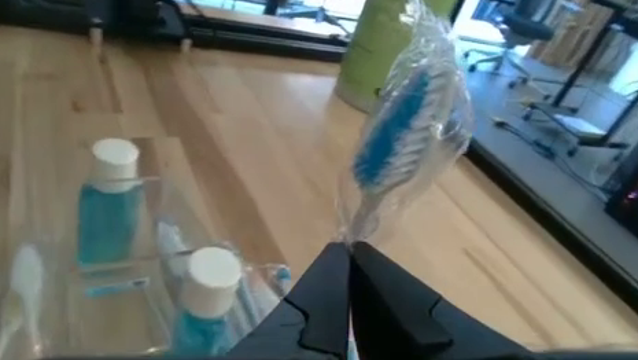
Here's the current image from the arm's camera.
Does the spot at (x=552, y=32) lie farther from the camera than the spot at (x=284, y=160)? (yes/no) yes
Estimate the real-world distance between the spot at (x=354, y=109) and the spot at (x=284, y=160). around 186 millimetres
What distance is the spot at (x=478, y=198) from the camera at? around 497 millimetres
Of the two, the spot at (x=571, y=257) and the spot at (x=354, y=109), which one is farther back? the spot at (x=354, y=109)
